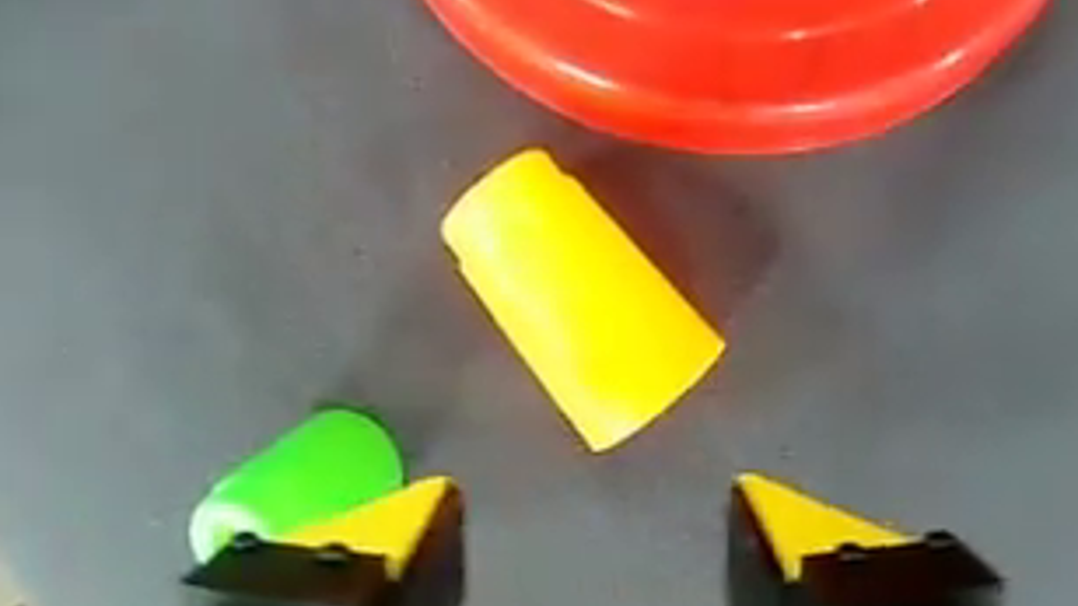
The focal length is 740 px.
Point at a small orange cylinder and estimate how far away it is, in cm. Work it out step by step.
Position in the image: (579, 299)
Edges: (480, 183), (666, 406)
Size in pixels = √((666 - 480)² + (406 - 183)²) = 290 px
Physical size ≈ 5.3 cm
Depth = focal length × physical size / size in pixels = 740 × 5.3 / 290 = 13.5 cm
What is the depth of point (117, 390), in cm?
17.1
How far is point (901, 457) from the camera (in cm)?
15.3
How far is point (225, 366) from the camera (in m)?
0.17
